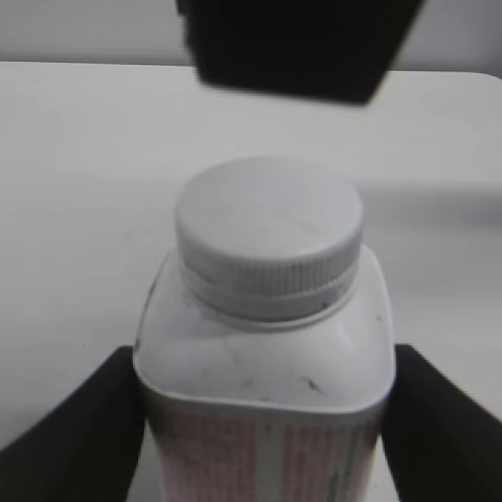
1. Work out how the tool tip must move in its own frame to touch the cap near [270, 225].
Right: 0.001 meters, up: 0.040 meters, back: 0.012 meters.
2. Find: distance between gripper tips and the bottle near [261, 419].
0.022 meters.
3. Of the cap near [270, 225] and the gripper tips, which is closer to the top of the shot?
The cap near [270, 225].
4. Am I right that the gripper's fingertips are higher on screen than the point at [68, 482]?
Yes.
